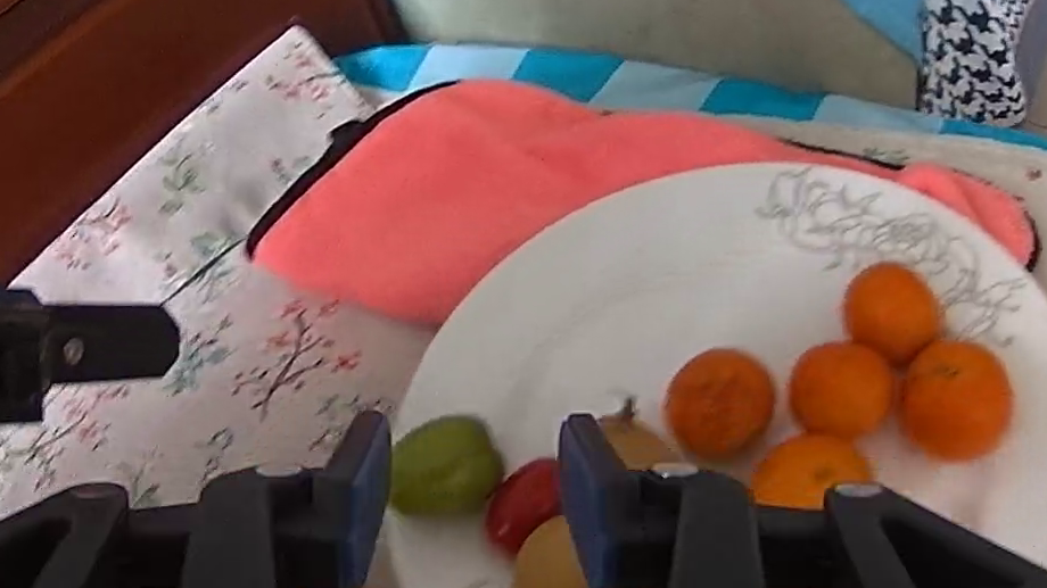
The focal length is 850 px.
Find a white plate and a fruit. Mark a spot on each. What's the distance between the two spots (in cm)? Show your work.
White plate: pixel (588, 319), depth ~ 27.6 cm
Fruit: pixel (443, 466), depth ~ 22.3 cm
Difference across the image ~ 5.8 cm
Depth difference = 27.6 - 22.3 = 5.3 cm
Distance = sqrt(difference across the image**2 + depth difference**2) = sqrt(5.8**2 + 5.3**2) = 7.9 cm
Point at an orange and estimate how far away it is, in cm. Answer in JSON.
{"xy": [955, 390], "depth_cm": 19.0}
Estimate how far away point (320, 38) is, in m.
0.49
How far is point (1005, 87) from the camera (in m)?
0.43
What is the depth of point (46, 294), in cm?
37.3
